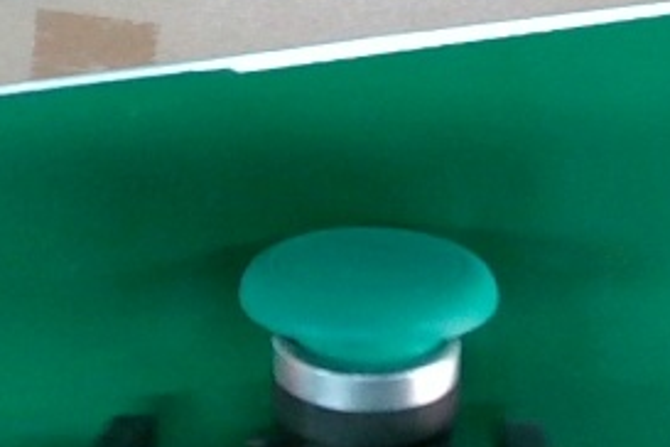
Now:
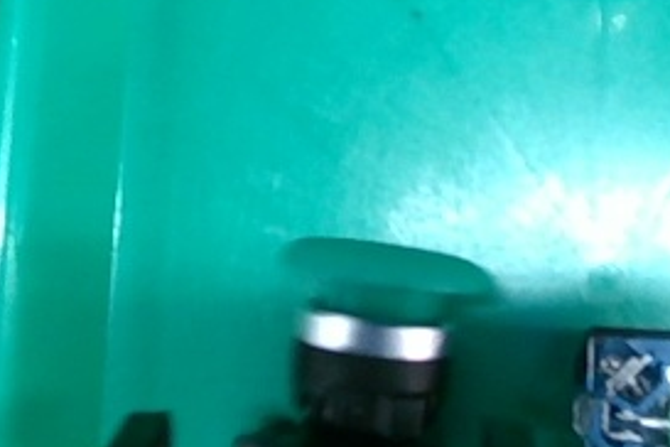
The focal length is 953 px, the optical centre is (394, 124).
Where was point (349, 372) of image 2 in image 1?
moved
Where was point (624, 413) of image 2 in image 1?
out of view
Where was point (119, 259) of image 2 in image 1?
out of view
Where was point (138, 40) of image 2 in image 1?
out of view
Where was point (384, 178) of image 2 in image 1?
out of view
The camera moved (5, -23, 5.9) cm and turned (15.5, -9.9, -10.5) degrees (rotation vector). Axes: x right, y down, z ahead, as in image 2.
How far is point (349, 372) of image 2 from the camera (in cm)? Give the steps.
Match in image 1: it moved, so can't triangulate
Depth ≈ 16.6 cm
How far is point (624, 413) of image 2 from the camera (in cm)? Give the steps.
Match in image 1: out of view, so can't triangulate
Depth ≈ 16.1 cm
